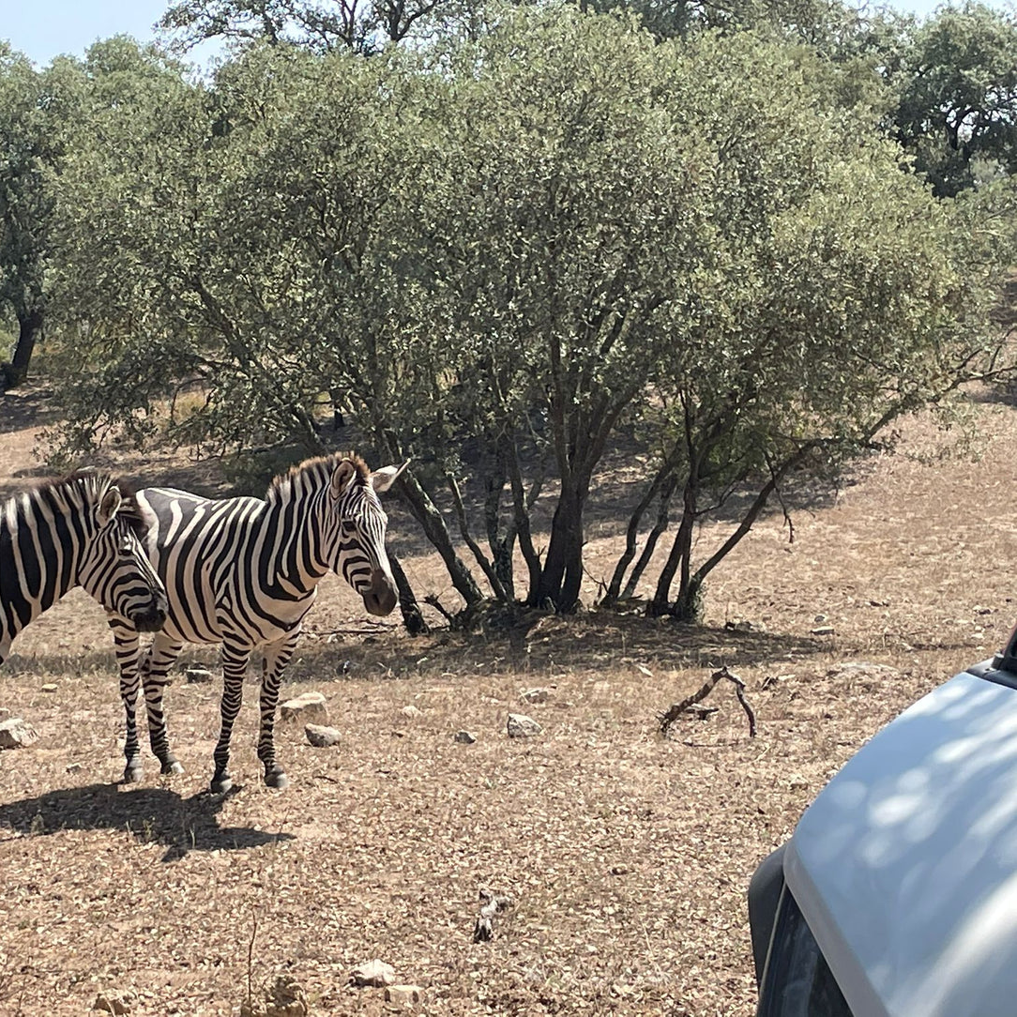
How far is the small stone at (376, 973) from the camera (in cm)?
557.8
